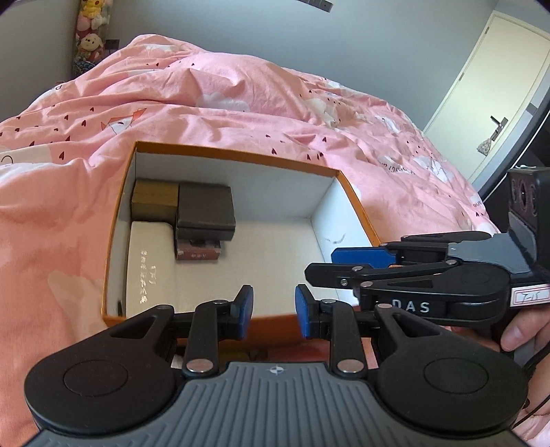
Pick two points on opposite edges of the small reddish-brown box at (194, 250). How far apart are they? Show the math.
True size: about 5.7 cm
Edge pixels: (175, 249), (220, 252)
Apparent size = sqrt((220 - 175)^2 + (252 - 249)^2) = 45 px
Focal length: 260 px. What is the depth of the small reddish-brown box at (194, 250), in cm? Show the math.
Depth = focal length * true size / apparent size = 260 * 5.7 / 45 = 32.9 cm
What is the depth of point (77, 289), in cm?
21.5
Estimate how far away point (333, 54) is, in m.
1.671
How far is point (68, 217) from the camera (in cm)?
25.0
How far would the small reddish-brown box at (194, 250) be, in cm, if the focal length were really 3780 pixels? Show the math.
Depth = focal length * true size / apparent size = 3780 * 5.7 / 45 = 478.8 cm
